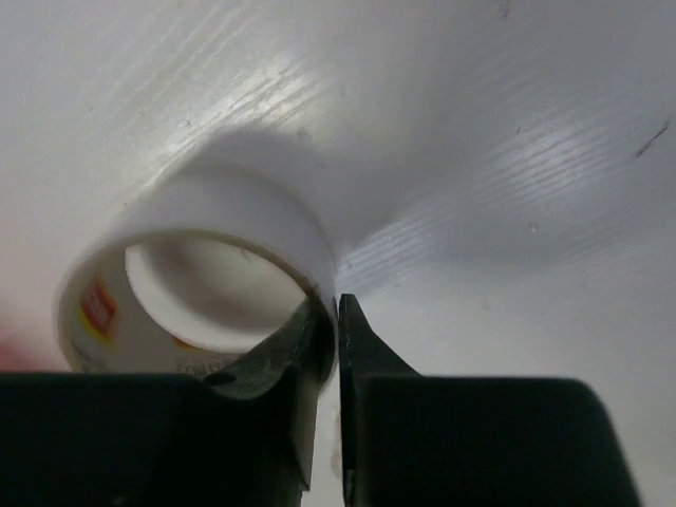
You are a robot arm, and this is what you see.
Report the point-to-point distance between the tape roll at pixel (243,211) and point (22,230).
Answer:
Around 111 millimeters.
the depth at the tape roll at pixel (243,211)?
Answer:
About 125 millimeters from the camera.
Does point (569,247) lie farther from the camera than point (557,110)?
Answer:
Yes.
